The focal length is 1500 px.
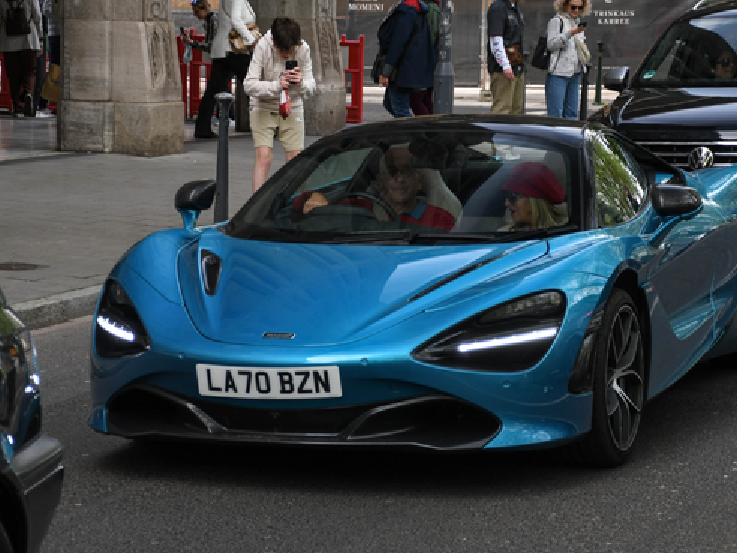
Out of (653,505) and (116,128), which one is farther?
(116,128)

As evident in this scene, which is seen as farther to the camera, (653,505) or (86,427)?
(86,427)

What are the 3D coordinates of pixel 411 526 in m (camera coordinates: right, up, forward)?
(0.13, -0.77, 4.60)

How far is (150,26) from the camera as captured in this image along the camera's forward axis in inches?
634

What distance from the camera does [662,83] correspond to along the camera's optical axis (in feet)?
36.1

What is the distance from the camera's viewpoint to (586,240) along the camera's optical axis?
5.42 meters

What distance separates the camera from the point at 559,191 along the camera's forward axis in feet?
18.9

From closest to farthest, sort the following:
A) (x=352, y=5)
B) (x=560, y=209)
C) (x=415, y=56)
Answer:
1. (x=560, y=209)
2. (x=415, y=56)
3. (x=352, y=5)

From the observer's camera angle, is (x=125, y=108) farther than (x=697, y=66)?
Yes

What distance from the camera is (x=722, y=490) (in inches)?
199

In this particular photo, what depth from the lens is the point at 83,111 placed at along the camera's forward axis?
16.0m

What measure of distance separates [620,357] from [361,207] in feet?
3.99

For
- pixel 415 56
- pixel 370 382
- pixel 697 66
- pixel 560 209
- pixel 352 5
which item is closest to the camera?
pixel 370 382

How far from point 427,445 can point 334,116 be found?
15.3 metres

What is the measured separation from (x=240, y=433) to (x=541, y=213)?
60.1 inches

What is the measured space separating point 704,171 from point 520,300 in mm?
2633

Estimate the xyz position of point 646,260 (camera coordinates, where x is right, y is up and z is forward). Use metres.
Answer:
(1.04, 0.06, 5.59)

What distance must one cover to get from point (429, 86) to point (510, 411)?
10447mm

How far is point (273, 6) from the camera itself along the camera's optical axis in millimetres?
19713

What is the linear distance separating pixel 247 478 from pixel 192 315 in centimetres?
60

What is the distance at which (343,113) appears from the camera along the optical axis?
20.0 meters

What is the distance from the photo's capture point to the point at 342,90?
1994 cm

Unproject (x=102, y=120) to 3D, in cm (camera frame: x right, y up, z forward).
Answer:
(-281, 165, 1593)
